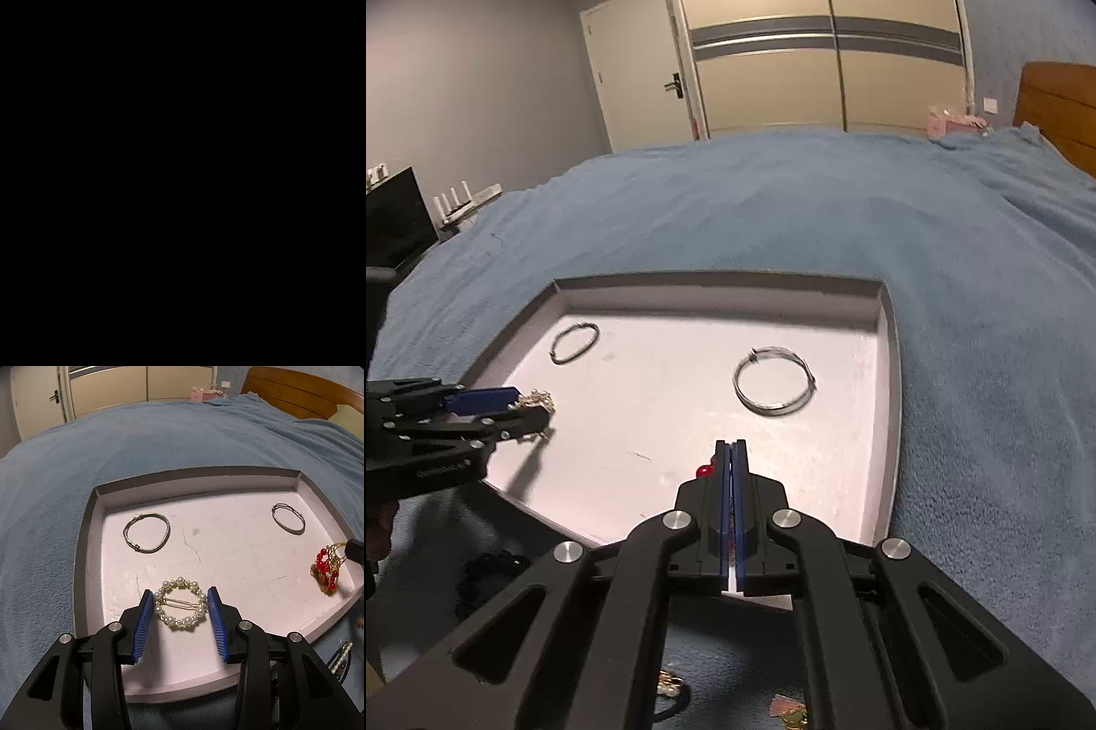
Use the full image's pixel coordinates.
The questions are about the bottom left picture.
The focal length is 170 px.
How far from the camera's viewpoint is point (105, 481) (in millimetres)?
220

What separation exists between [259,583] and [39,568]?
0.219 metres

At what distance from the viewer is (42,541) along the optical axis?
155 millimetres

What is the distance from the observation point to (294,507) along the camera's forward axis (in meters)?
0.203

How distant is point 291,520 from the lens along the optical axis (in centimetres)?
18.8

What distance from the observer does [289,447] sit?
385mm

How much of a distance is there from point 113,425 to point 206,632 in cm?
67.5

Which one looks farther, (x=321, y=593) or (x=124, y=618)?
(x=321, y=593)

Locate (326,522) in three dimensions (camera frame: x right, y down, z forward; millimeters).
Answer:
(205, -39, 179)

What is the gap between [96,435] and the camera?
39.6 centimetres

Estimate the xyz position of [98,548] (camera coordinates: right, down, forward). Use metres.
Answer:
(-0.079, 0.000, 0.151)

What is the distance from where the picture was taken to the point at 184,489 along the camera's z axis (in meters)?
0.192

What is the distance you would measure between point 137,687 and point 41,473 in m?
0.428

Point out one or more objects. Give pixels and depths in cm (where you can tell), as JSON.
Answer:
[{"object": "round pearl clip", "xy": [179, 605], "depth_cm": 12.8}, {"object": "blue blanket", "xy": [27, 506]}, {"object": "gold ornament", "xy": [325, 570], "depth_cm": 13.7}, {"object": "pale pink tray", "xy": [91, 545], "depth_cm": 14.0}]

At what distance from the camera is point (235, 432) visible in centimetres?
38.3

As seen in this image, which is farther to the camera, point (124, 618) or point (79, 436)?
point (79, 436)

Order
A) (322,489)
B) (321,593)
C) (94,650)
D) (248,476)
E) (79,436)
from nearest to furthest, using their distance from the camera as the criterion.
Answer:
(94,650)
(321,593)
(248,476)
(322,489)
(79,436)

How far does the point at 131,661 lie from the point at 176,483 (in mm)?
173
